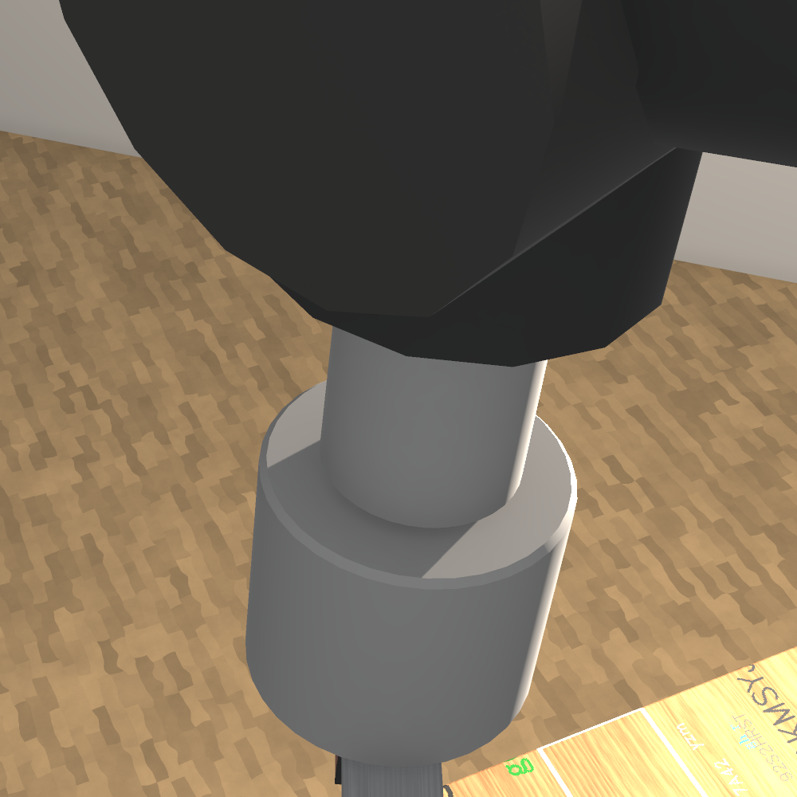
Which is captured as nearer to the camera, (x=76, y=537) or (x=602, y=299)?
(x=602, y=299)

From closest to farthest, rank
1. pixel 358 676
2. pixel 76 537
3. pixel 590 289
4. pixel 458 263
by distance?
pixel 458 263 → pixel 590 289 → pixel 358 676 → pixel 76 537

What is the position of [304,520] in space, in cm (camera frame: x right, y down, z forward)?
(-1.9, 2.4, 32.4)

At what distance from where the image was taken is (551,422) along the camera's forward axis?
2.342 m

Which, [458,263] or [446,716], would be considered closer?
[458,263]

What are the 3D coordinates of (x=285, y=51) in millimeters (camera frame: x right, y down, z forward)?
(-16, -49, 228)

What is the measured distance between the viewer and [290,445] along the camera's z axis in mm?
341

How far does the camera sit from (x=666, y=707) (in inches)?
36.24

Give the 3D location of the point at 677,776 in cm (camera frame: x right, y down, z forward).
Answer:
(15.2, 20.6, 88.5)

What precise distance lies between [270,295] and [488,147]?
2.377m

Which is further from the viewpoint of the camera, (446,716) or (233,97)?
(446,716)

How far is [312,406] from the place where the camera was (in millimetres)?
351

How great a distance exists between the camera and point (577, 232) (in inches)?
10.14

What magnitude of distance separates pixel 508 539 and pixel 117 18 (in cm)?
13.2

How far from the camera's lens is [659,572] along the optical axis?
2.120 meters

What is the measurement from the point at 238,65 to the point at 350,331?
0.179 feet

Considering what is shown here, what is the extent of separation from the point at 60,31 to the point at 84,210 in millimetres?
306

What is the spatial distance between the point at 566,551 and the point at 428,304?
1939 millimetres

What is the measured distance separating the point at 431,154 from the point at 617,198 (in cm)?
5.0

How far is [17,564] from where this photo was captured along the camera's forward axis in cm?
213.6

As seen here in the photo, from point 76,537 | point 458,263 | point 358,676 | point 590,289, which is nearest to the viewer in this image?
point 458,263

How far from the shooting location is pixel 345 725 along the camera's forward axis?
1.137 feet

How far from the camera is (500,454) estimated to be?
0.316 meters
